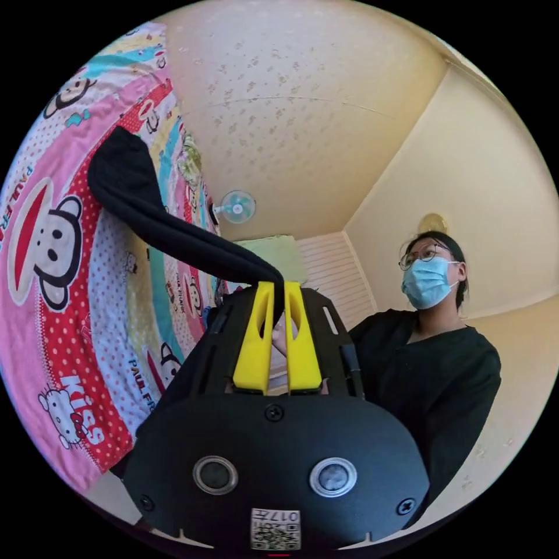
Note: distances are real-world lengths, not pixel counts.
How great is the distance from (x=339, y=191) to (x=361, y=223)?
874 mm

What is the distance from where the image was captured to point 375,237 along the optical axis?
8.188 feet

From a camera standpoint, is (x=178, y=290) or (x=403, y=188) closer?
(x=178, y=290)

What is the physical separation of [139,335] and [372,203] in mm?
3050

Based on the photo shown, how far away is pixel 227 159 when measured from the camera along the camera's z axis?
3.960ft

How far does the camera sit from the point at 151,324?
0.360 meters

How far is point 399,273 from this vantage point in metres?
2.290

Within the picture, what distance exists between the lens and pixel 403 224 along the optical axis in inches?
73.57

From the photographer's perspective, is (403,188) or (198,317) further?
(403,188)

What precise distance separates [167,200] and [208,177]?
99.4 centimetres

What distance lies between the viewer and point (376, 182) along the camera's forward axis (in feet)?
6.522

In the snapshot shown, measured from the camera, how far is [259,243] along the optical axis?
2394 mm

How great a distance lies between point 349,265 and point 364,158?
6.734 feet

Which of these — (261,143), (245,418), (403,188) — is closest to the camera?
(245,418)

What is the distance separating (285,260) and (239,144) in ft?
5.603

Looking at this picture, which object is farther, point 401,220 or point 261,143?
point 401,220

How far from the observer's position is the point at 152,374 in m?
0.284

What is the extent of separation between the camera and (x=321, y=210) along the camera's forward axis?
7.952ft

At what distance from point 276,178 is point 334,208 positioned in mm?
1259

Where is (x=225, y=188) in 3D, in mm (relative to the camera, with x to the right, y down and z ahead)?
(-609, -1043, 1514)

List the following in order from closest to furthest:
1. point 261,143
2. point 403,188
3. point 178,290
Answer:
point 178,290 < point 261,143 < point 403,188

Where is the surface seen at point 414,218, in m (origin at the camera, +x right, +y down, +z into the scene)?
(1.778, -0.910, 1.662)

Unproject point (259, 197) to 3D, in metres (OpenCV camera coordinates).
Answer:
(-0.271, -1.069, 1.799)
